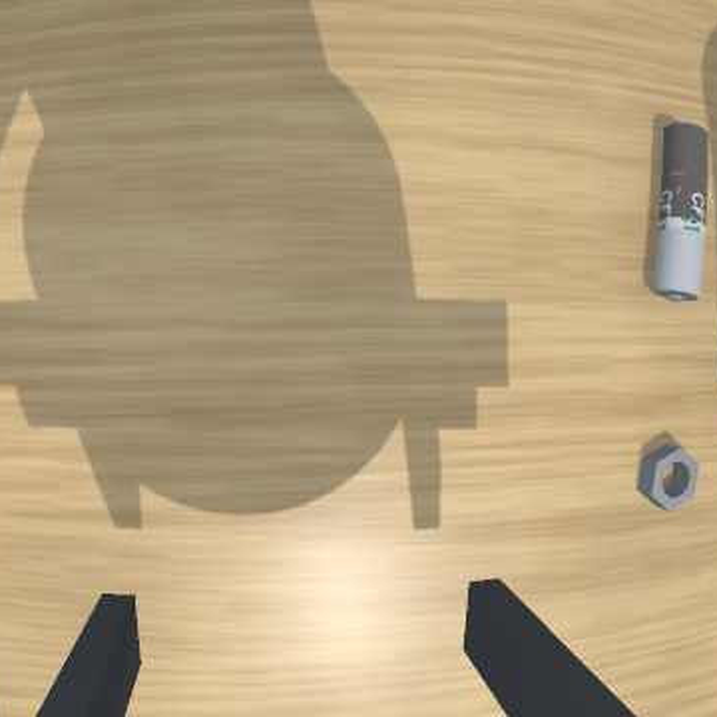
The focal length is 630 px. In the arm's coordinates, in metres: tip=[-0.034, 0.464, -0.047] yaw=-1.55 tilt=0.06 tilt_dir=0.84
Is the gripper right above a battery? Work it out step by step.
Battery: pixel (682, 214)
Spot straight below the gripper: (298, 564)
Gap right in the picture ≈ 0.108 m
Gap up in the picture ≈ 0.092 m
Picture right, in the arm's axes = (cos(yaw), sin(yaw)) = (cos(-1.55), sin(-1.55)) = (0.021, -1.000)
Picture up, in the arm's axes = (-sin(yaw), cos(yaw)) = (1.000, 0.021)
Move = gap right × picture right + gap up × picture up = 0.108 × (0.021, -1.000) + 0.092 × (1.000, 0.021) = (0.094, -0.106) m
Goal = tip + move = (-0.034, 0.464) + (0.094, -0.106) = (0.060, 0.358) m
Distance to move = √(0.094² + (-0.106)²) = 0.142 m
Lined up (within 0.02 m)? 0.142 ≥ 0.02, so no
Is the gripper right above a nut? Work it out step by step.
Nut: pixel (678, 482)
Spot straight below the gripper: (298, 564)
Gap right in the picture ≈ 0.111 m
Gap up in the picture ≈ 0.016 m
Picture right, in the arm's axes = (cos(yaw), sin(yaw)) = (cos(-1.55), sin(-1.55)) = (0.021, -1.000)
Picture up, in the arm's axes = (-sin(yaw), cos(yaw)) = (1.000, 0.021)
Move = gap right × picture right + gap up × picture up = 0.111 × (0.021, -1.000) + 0.016 × (1.000, 0.021) = (0.018, -0.111) m
Goal = tip + move = (-0.034, 0.464) + (0.018, -0.111) = (-0.016, 0.353) m
Distance to move = √(0.018² + (-0.111)²) = 0.112 m
Lined up (within 0.02 m)? 0.112 ≥ 0.02, so no
